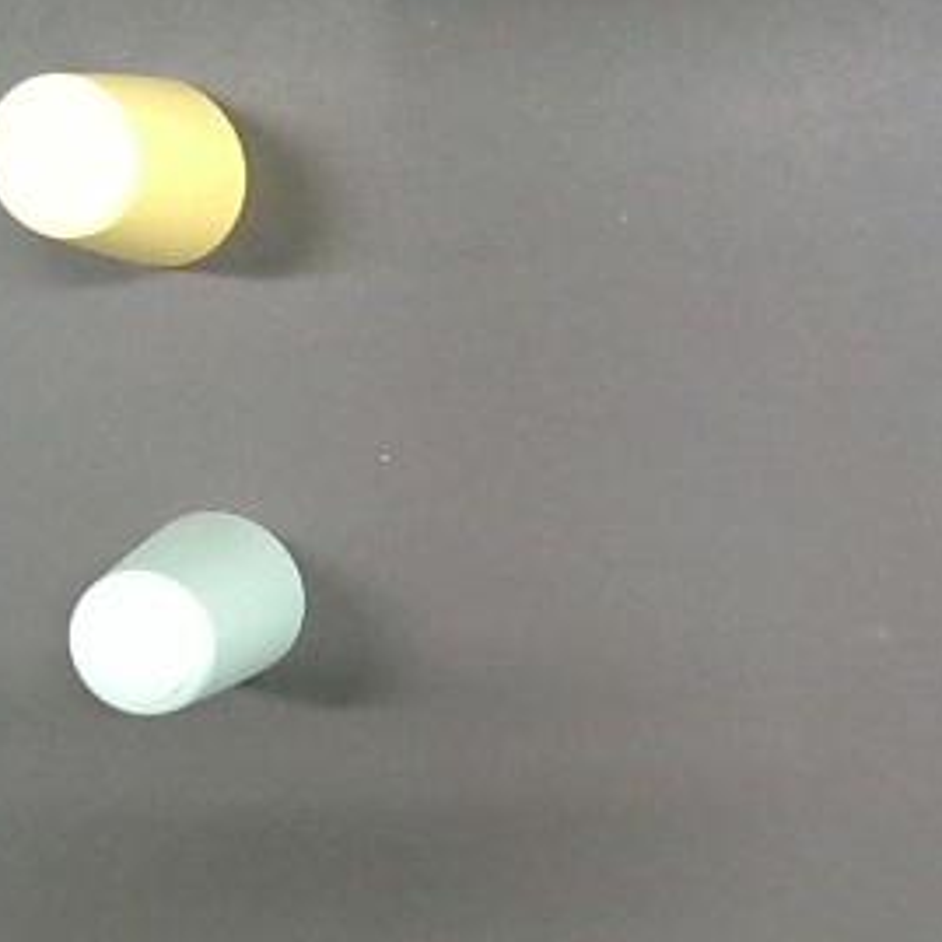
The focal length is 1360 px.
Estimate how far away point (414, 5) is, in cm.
53.7
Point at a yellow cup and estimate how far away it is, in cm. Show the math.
Location: (117, 166)
Opposite edges: (117, 75), (117, 257)
Size in pixels = 257 − 75 = 182 px
Real size ≈ 6.5 cm
Distance = focal length × real size / size in pixels = 1360 × 6.5 / 182 = 48.6 cm
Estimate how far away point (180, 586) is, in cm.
50.4
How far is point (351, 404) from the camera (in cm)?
57.1
